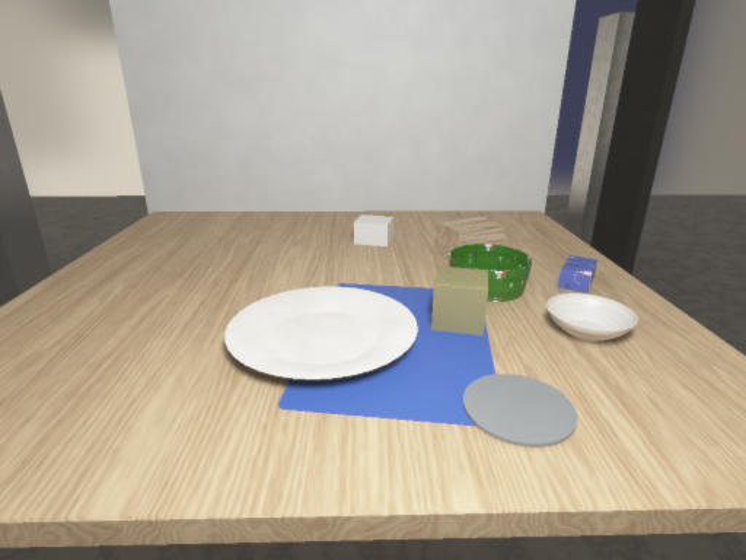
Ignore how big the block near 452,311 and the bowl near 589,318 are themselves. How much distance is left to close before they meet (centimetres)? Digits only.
7
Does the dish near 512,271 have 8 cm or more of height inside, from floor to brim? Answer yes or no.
no
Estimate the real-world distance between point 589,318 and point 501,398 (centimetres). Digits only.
23
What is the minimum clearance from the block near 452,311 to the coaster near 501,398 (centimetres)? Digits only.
9
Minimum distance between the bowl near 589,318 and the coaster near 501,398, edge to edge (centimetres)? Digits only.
10
